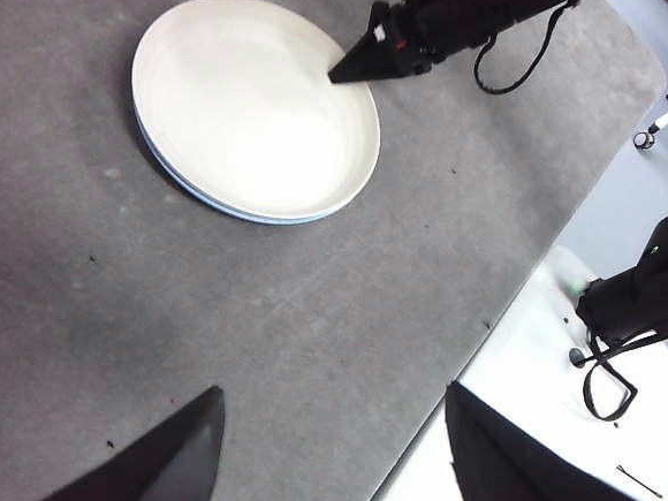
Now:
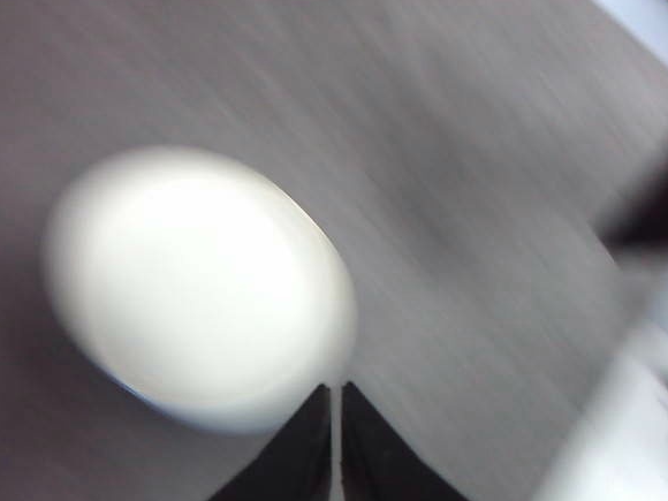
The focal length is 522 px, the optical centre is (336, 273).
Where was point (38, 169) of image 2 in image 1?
out of view
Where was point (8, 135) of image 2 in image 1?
out of view
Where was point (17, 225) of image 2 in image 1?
out of view
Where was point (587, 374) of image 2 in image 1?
[503, 296]
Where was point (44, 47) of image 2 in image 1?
out of view
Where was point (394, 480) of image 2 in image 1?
on the gripper
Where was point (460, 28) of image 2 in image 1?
out of view
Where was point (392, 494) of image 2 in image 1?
on the gripper
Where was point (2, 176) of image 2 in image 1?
out of view
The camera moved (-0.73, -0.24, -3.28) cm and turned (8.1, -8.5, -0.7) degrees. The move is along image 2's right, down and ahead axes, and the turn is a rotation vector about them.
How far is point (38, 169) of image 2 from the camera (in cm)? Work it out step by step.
Match in image 1: out of view, so can't triangulate
Depth ≈ 43.2 cm
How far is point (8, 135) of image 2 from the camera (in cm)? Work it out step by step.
Match in image 1: out of view, so can't triangulate
Depth ≈ 43.9 cm
